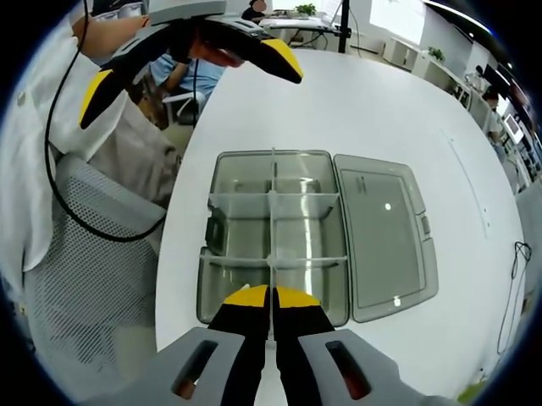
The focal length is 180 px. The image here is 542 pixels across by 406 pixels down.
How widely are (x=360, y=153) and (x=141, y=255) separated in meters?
0.32

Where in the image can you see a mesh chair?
(92, 255)

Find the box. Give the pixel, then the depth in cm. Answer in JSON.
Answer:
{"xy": [238, 227], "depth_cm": 18.7}

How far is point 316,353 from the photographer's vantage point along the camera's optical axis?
0.04 m

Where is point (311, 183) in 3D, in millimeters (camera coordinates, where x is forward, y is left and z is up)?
(200, -45, 26)

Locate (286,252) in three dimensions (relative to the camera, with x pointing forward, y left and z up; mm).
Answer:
(173, -15, -45)

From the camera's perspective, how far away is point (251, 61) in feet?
0.37

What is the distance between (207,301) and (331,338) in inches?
4.05

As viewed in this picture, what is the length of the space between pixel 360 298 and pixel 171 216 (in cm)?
22.3

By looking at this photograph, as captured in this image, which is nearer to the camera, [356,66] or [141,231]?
[141,231]

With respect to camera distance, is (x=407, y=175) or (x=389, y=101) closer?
(x=407, y=175)

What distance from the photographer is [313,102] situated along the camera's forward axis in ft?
0.93

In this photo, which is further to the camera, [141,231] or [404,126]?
[404,126]

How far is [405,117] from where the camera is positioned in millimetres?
274

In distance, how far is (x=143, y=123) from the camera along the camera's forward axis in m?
0.22

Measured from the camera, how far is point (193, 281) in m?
0.17

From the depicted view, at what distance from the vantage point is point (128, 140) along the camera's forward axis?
0.18 m

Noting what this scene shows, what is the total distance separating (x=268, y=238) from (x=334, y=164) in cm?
10.0

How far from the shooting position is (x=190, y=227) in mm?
191
